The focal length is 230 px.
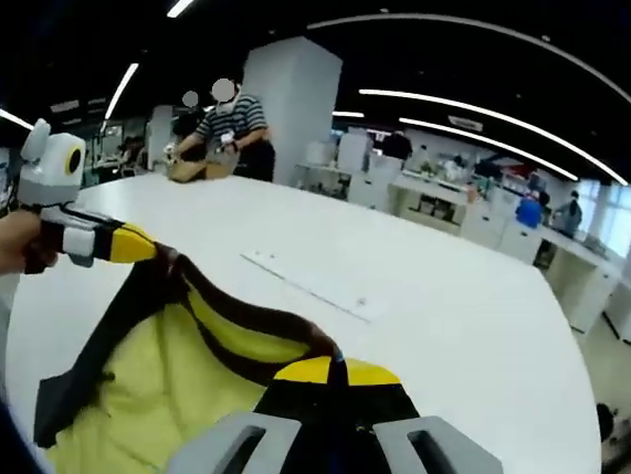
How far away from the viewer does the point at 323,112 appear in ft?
10.30

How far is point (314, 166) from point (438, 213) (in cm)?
261.6

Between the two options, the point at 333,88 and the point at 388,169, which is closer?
the point at 388,169

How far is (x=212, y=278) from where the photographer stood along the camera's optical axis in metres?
0.36

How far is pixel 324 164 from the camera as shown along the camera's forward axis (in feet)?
8.68

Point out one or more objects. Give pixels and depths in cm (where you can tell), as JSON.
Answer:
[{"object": "striped shirt", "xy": [228, 127], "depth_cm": 145.5}, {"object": "garment", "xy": [177, 390]}, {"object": "cardboard box", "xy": [193, 169], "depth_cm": 111.5}]

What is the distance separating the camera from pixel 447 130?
13.542 ft

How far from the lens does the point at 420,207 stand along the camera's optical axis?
4035mm

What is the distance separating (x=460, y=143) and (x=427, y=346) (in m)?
5.23

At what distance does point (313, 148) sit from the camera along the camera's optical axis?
8.678ft

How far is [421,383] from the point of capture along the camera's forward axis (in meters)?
0.21

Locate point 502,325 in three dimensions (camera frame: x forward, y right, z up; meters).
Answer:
(0.299, 0.332, -0.157)

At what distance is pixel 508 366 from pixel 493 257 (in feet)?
1.65

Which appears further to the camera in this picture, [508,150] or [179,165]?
[508,150]

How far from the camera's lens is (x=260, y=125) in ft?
4.89

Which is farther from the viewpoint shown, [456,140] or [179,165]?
[456,140]

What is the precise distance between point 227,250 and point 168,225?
23.6 cm

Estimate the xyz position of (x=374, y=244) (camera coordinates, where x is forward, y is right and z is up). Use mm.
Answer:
(580, 148, -19)
